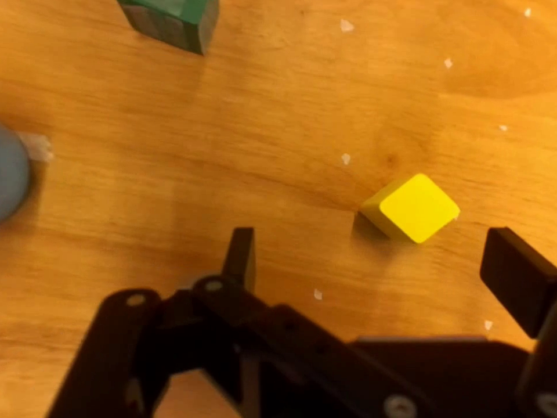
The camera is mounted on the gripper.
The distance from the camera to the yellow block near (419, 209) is 20.6cm.
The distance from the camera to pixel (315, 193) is 23.6cm.
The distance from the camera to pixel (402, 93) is 24.2cm.
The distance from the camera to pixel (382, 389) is 7.1cm.
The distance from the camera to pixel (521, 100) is 25.0cm.
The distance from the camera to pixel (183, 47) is 22.6cm.
